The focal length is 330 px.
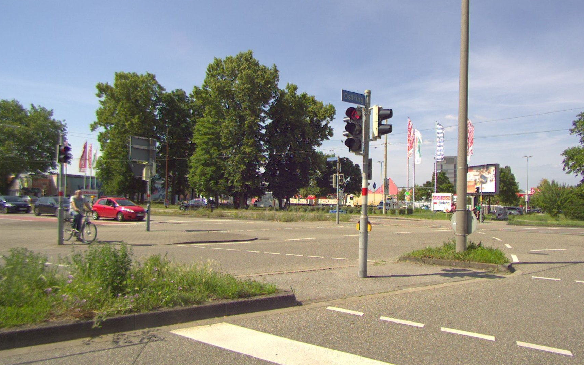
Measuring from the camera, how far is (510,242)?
1151cm

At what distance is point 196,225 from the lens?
17.8 meters

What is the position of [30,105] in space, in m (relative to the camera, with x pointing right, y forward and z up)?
(-59.14, 77.24, 16.66)

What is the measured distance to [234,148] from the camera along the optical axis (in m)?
46.0

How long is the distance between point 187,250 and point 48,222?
44.0 ft

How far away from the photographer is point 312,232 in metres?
14.7

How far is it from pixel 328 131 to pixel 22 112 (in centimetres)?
6646

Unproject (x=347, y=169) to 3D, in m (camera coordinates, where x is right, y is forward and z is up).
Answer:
(8.86, 53.17, 2.04)

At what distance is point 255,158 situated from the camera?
52578 millimetres

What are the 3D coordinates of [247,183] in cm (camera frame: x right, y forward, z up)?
(-644, 4910, -19)

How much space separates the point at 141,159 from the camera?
16.3 metres

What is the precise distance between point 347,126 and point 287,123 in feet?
146

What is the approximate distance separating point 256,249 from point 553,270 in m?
7.12

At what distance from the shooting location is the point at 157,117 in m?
58.9

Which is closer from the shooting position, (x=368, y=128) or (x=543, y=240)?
(x=368, y=128)

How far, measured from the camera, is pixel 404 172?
4236 cm

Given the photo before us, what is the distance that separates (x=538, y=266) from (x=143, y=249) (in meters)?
9.95

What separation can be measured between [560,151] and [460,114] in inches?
1566

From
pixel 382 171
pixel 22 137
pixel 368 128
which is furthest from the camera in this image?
pixel 22 137

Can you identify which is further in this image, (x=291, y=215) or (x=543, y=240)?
(x=291, y=215)

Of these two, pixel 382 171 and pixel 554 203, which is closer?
pixel 382 171

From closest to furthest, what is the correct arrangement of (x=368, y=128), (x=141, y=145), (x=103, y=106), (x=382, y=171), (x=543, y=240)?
(x=368, y=128) → (x=543, y=240) → (x=141, y=145) → (x=382, y=171) → (x=103, y=106)

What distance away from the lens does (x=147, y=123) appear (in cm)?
6696
